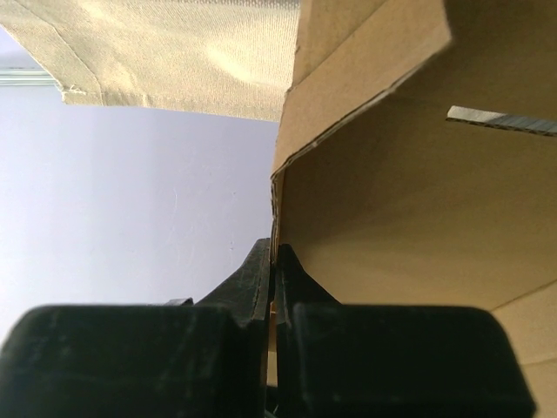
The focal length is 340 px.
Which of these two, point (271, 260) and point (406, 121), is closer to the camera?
point (271, 260)

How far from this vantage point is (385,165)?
0.162 m

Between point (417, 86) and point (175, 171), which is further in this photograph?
point (175, 171)

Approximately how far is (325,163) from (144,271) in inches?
27.28

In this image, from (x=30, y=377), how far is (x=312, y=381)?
0.084 feet

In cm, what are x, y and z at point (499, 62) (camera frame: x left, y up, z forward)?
(-8.7, 5.8, 13.3)

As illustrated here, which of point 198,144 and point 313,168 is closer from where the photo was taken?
point 313,168

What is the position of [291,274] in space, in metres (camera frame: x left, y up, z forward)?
(-0.004, -0.020, 0.103)

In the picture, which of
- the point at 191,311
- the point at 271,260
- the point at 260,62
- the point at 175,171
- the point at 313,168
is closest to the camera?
the point at 191,311

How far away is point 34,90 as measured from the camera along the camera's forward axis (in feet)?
2.585

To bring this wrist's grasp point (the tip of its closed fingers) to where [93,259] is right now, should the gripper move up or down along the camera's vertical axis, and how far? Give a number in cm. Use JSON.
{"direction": "down", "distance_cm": 9.5}

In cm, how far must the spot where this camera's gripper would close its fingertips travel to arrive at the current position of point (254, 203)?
65.8

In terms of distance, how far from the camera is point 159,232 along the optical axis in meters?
0.769

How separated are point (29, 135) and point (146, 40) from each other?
2.549 ft

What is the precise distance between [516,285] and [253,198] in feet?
2.081

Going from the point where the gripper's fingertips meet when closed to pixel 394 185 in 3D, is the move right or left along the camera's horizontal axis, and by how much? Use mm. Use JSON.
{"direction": "right", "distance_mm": 60}

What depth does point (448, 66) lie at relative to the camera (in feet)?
0.441

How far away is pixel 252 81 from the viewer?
0.214 m

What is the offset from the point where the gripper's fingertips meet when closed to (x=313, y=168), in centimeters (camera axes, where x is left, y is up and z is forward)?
(-1.9, 3.7, 1.0)

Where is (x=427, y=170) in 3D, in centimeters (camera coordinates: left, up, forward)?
(-7.2, 1.9, 16.5)

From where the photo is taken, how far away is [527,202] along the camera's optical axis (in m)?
0.175

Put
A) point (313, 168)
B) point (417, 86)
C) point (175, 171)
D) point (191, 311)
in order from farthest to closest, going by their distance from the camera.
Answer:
point (175, 171), point (313, 168), point (417, 86), point (191, 311)

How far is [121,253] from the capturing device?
0.753 meters

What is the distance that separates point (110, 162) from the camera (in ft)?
2.572

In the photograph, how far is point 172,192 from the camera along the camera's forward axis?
78.7 centimetres

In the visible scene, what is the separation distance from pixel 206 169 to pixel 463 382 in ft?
2.639

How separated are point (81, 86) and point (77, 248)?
62.7 cm
